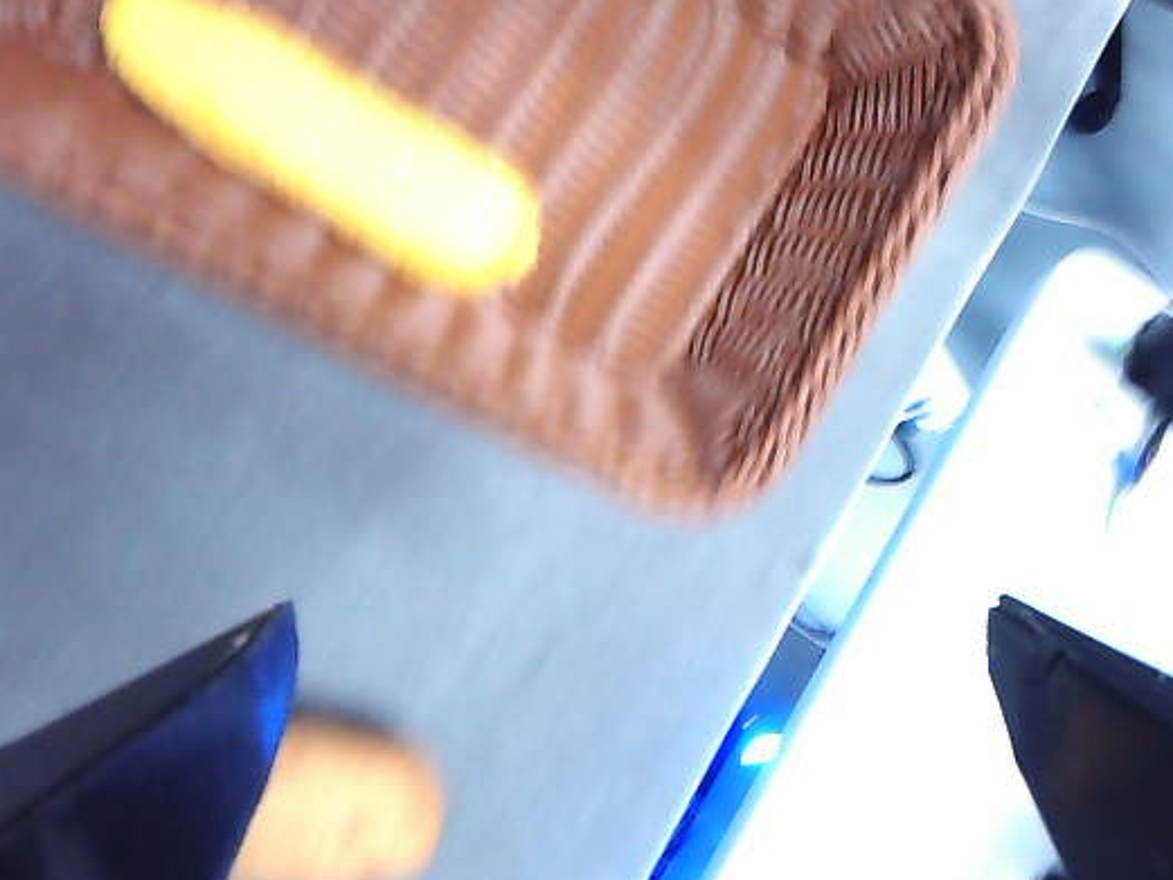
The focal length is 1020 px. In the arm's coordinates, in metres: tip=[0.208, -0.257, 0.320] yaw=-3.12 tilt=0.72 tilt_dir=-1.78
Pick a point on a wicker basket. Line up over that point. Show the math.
Wicker basket: pixel (741, 82)
Spot straight below the gripper: (500, 741)
Gap right in the picture ≈ 0.084 m
Gap up in the picture ≈ 0.259 m
Picture right, in the arm's axes = (cos(yaw), sin(yaw)) = (cos(-3.12), sin(-3.12)) = (-1.000, -0.022)
Picture up, in the arm's axes = (-sin(yaw), cos(yaw)) = (0.022, -1.000)
Move = gap right × picture right + gap up × picture up = 0.084 × (-1.000, -0.022) + 0.259 × (0.022, -1.000) = (-0.078, -0.261) m
Target = tip + move = (0.208, -0.257) + (-0.078, -0.261) = (0.130, -0.518) m
Distance to move = √((-0.078)² + (-0.261)²) = 0.272 m
Lined up to begin with (within 0.02 m)? 0.272 ≥ 0.02, so no
